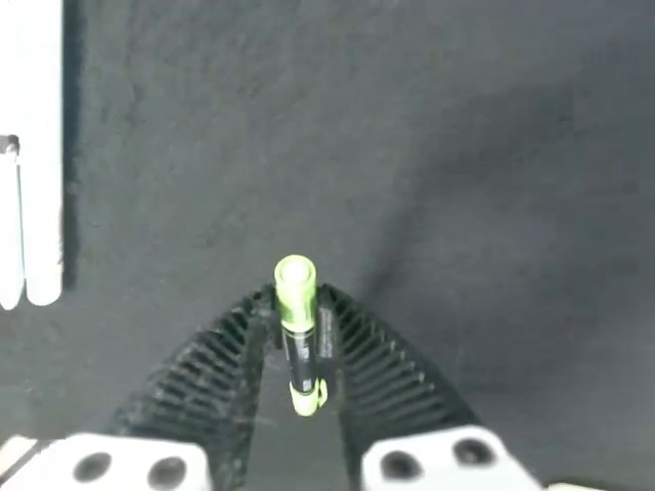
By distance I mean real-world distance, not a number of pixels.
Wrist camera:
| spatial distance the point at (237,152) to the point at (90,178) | 5.9 cm |
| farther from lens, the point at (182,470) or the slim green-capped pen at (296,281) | The slim green-capped pen at (296,281) |
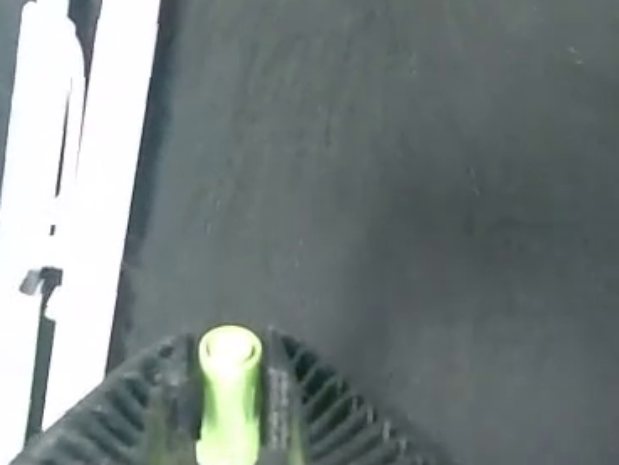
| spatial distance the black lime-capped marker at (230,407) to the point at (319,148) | 7.7 cm |
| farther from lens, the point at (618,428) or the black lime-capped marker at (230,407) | The point at (618,428) |
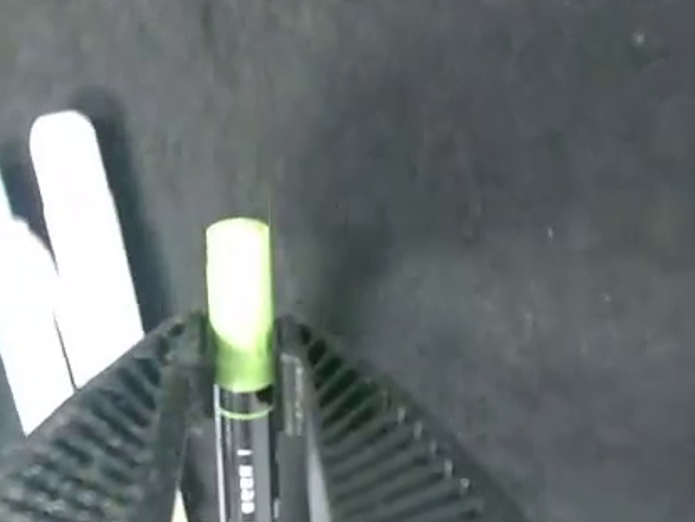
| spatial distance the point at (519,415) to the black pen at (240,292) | 7.1 cm |
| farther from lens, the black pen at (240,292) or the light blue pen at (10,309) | The light blue pen |
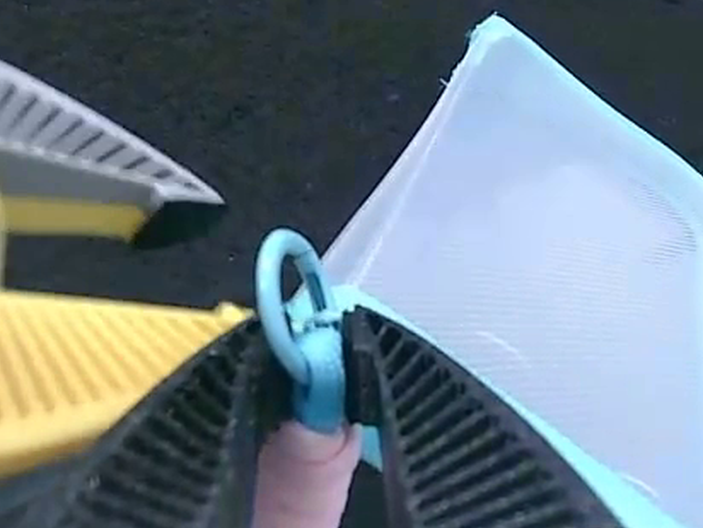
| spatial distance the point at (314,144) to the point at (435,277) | 7.6 cm |
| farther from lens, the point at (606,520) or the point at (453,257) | The point at (453,257) |
